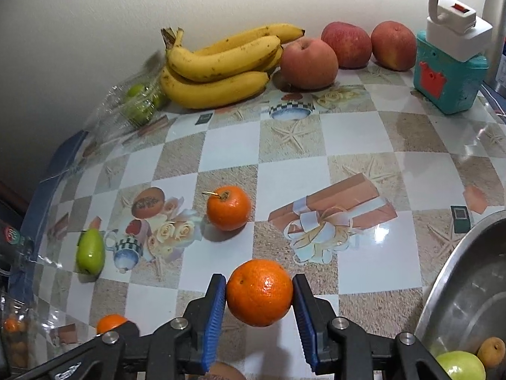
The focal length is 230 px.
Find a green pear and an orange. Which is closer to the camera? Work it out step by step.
Green pear: pixel (90, 250), depth ≈ 20.8 cm
Orange: pixel (258, 287), depth ≈ 10.6 cm
Compare the depths: 10.6 < 20.8
Answer: orange
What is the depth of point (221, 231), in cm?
20.1
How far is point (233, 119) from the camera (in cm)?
25.9
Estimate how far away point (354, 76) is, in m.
0.247
